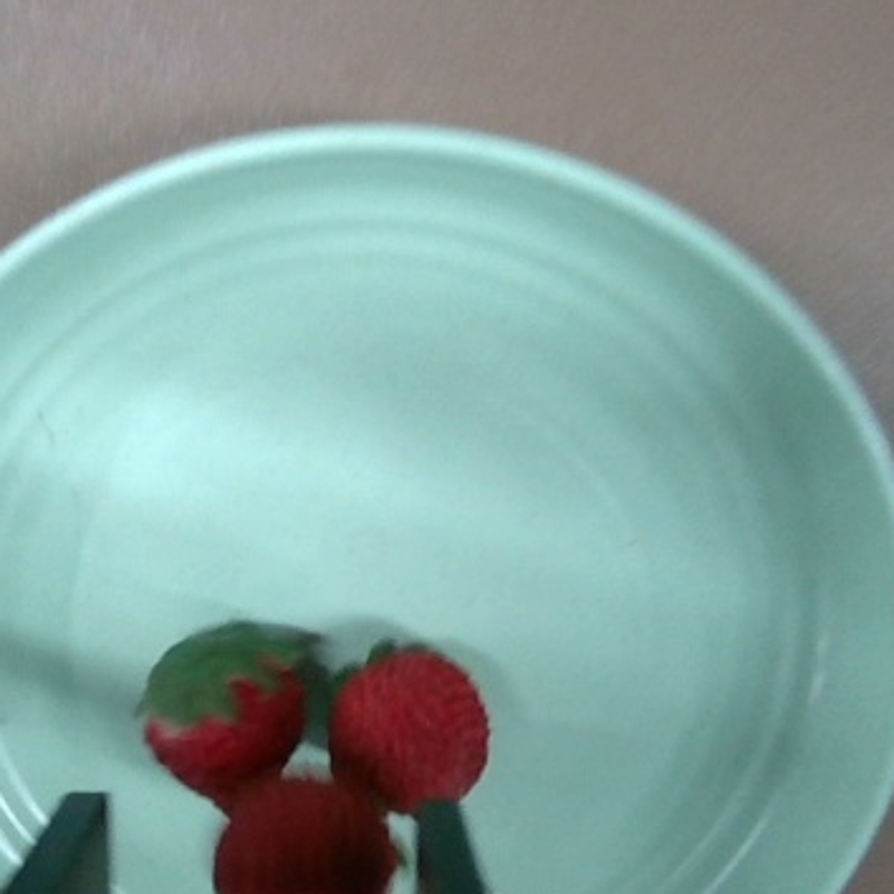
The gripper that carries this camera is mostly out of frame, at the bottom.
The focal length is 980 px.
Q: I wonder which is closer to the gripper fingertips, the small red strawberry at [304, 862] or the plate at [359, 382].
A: the small red strawberry
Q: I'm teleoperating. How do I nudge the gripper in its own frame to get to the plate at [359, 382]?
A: right 1.7 cm, then up 8.5 cm, then forward 2.4 cm
